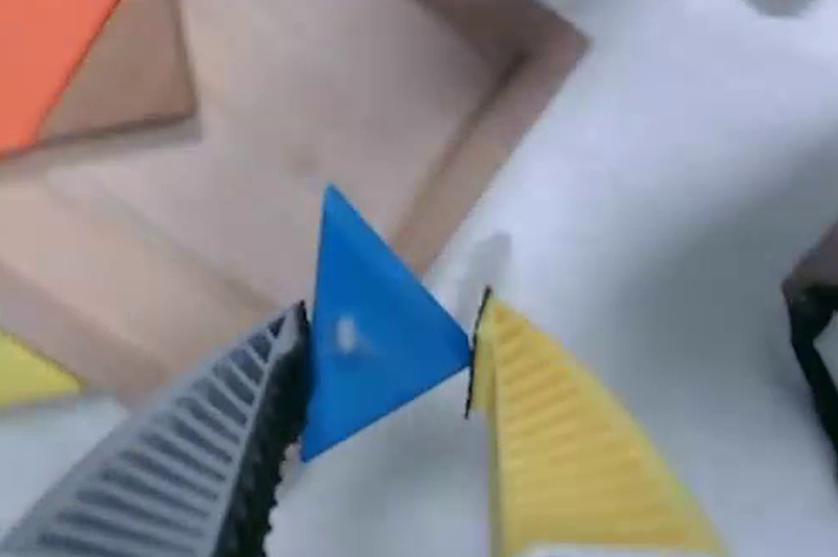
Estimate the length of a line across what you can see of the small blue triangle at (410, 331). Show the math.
True size ≈ 2.6 cm
Endpoints: (310, 323), (467, 336)
Size in pixels = sqrt((467 - 310)^2 + (336 - 323)^2) = 158 px
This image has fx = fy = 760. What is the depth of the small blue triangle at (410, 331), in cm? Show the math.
Depth = focal length * true size / size in pixels = 760 * 2.6 / 158 = 12.5 cm
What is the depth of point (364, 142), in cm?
17.0
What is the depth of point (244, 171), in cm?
17.2
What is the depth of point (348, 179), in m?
0.171
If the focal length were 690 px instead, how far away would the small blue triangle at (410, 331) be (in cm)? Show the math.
Depth = focal length * true size / size in pixels = 690 * 2.6 / 158 = 11.4 cm
